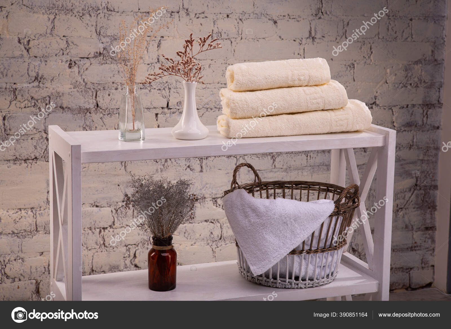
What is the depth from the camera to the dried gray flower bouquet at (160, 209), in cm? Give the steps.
Edge pixels: (124, 195), (196, 195)
Actual span across the line of sight ≈ 18.4 cm
Apparent span = 196 − 124 = 72 px
Focal length ≈ 480 px
Depth = focal length × actual span / apparent span = 480 × 18.4 / 72 = 122.7 cm
